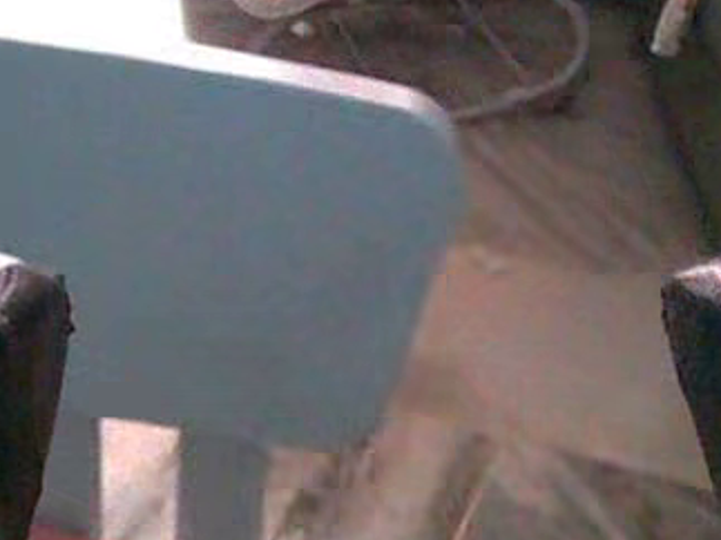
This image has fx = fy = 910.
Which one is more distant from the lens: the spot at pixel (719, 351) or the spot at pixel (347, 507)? the spot at pixel (347, 507)
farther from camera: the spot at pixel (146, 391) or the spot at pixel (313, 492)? the spot at pixel (313, 492)
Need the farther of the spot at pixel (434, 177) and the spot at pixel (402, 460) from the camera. the spot at pixel (402, 460)
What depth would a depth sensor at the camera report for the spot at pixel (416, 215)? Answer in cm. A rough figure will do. 37 cm
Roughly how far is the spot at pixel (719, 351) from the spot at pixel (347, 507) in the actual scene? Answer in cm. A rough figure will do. 88 cm
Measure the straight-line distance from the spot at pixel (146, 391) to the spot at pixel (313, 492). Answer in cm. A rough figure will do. 54 cm
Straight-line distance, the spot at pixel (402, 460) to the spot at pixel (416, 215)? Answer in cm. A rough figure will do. 65 cm
